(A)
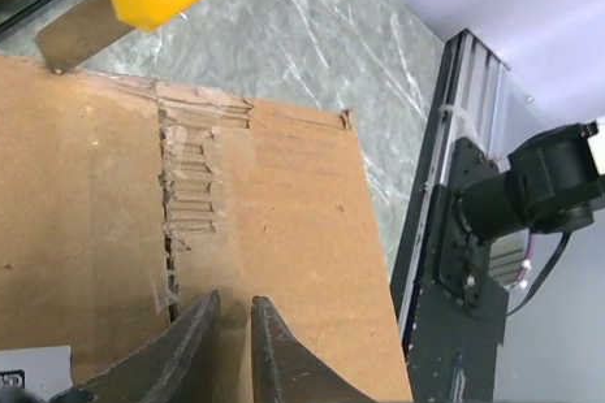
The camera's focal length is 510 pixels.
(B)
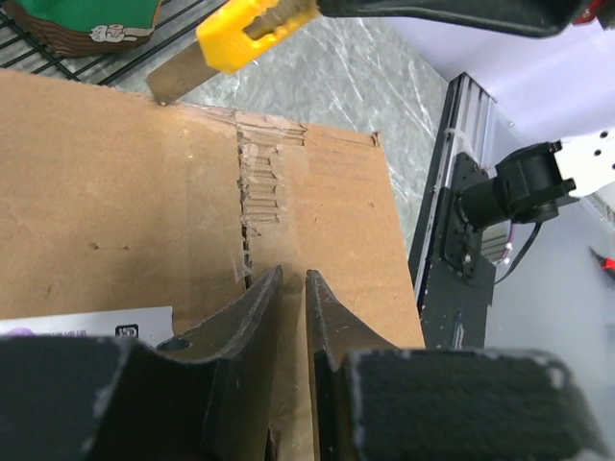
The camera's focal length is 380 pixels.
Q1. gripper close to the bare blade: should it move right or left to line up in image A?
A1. left

